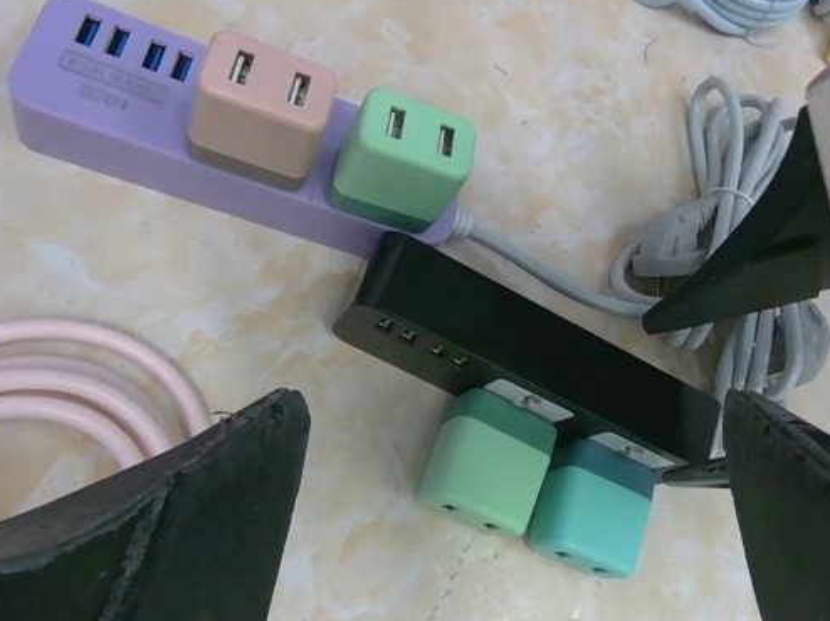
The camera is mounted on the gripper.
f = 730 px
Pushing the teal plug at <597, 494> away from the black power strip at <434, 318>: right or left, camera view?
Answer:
right
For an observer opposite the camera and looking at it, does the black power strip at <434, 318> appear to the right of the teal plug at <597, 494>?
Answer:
yes
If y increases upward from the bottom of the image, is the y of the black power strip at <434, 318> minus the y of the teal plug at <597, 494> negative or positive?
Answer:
positive
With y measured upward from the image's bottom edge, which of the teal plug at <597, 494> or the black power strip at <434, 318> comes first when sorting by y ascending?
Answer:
the teal plug
